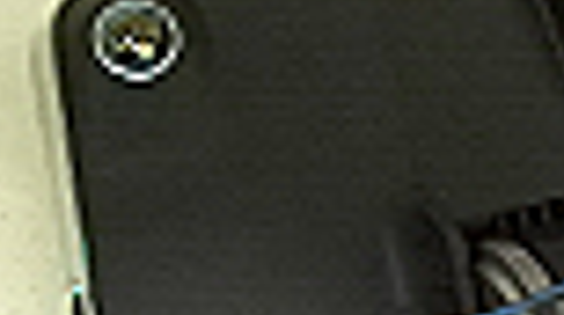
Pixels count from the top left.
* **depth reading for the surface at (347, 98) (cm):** 47.3
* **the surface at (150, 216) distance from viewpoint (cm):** 44.9
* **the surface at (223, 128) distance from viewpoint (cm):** 46.1
